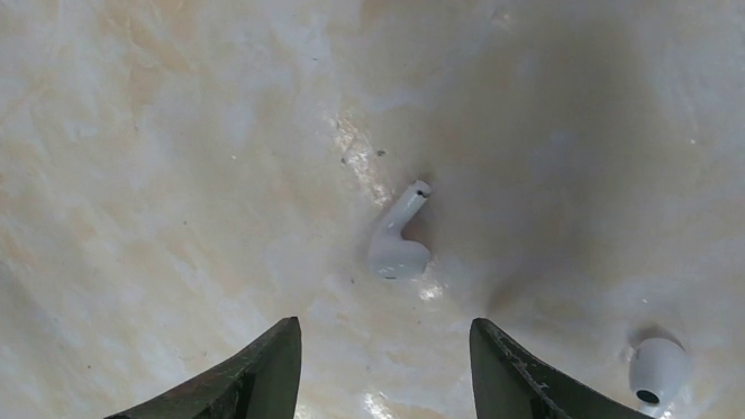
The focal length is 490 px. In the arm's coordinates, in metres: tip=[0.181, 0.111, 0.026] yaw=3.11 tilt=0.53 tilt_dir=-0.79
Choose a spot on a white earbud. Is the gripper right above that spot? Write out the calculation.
White earbud: pixel (400, 256)
Where the gripper would land: (406, 298)
Offset right in the picture ≈ 0.000 m
Offset up in the picture ≈ 0.019 m
Picture right, in the arm's axes = (cos(yaw), sin(yaw)) = (cos(3.11), sin(3.11)) = (-1.000, 0.032)
Picture up, in the arm's axes = (-sin(yaw), cos(yaw)) = (-0.032, -1.000)
Move = offset right · picture right + offset up · picture up = 0.000 · (-1.000, 0.032) + 0.019 · (-0.032, -1.000) = (-0.001, -0.019) m
New position = tip + move = (0.181, 0.111) + (-0.001, -0.019) = (0.180, 0.092) m
Distance to move = √((-0.001)² + (-0.019)²) = 0.019 m
Lined up (within 0.02 m)? 0.019 < 0.02, so yes
